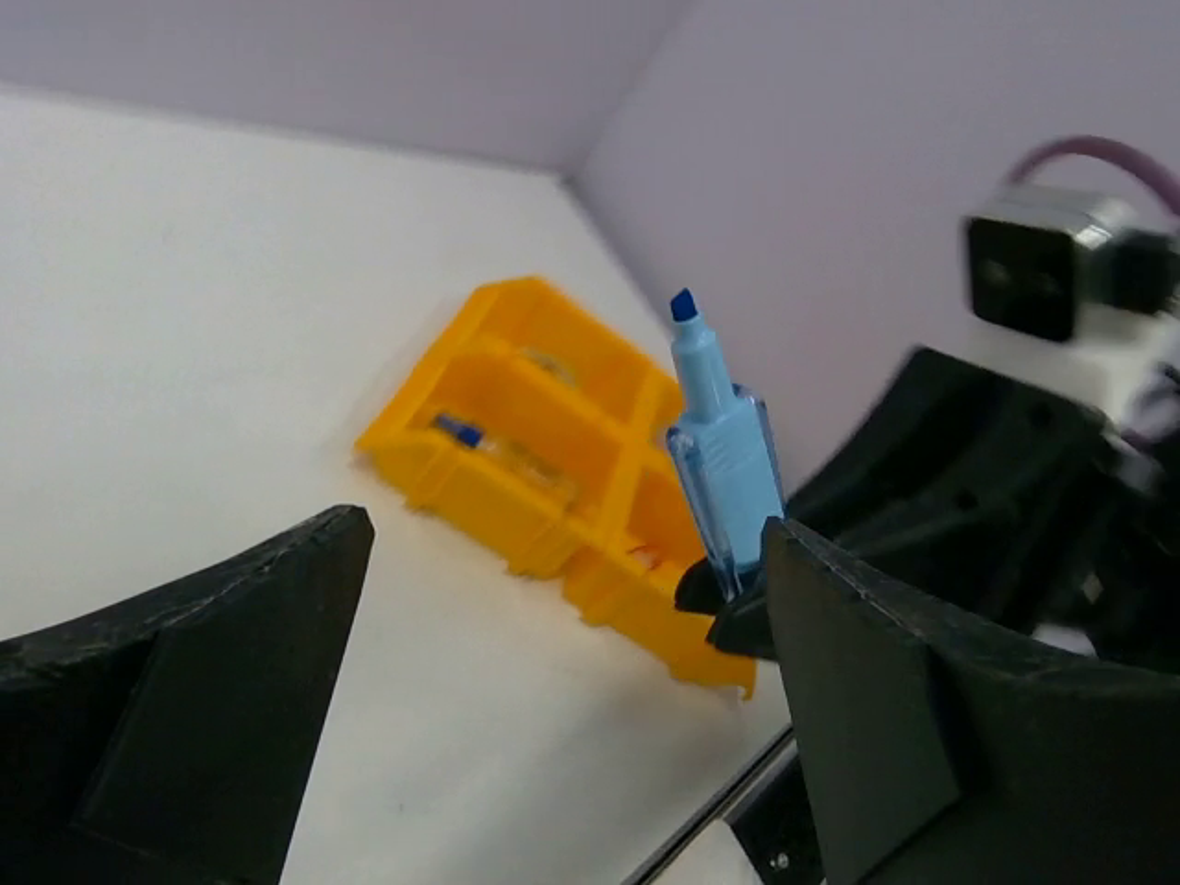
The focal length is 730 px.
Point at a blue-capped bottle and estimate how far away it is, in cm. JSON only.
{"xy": [719, 443], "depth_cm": 17.0}
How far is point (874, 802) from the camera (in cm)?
9.0
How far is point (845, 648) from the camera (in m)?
0.100
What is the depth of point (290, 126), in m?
0.692
